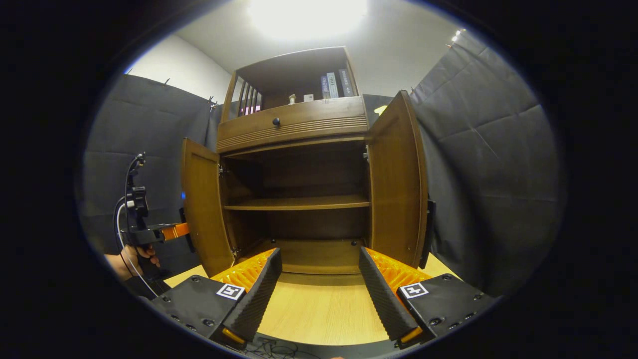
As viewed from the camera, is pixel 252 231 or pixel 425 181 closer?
pixel 425 181

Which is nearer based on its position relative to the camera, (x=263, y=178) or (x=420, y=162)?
(x=420, y=162)

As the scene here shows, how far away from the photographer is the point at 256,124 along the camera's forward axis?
1.640ft

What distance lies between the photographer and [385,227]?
33.3 centimetres

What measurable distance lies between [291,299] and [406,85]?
2118 millimetres

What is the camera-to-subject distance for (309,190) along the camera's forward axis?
0.848 meters

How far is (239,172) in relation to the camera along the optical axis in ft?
2.183

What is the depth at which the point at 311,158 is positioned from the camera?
32.85 inches

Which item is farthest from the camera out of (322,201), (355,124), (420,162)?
(322,201)

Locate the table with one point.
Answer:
[319, 309]

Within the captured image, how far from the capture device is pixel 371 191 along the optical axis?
450 millimetres

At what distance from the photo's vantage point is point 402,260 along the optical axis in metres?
0.217

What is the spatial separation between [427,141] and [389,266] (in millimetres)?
1216

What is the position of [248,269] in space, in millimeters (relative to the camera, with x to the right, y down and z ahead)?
(-54, 74, 97)

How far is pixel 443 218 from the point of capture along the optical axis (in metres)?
0.788

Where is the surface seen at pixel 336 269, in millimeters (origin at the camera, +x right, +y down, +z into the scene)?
(63, 385, 549)

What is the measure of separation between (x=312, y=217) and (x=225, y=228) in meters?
0.493

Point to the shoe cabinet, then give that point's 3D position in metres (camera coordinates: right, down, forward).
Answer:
(299, 164), at (-0.111, -0.109, 0.846)

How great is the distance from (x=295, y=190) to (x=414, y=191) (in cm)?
71.7
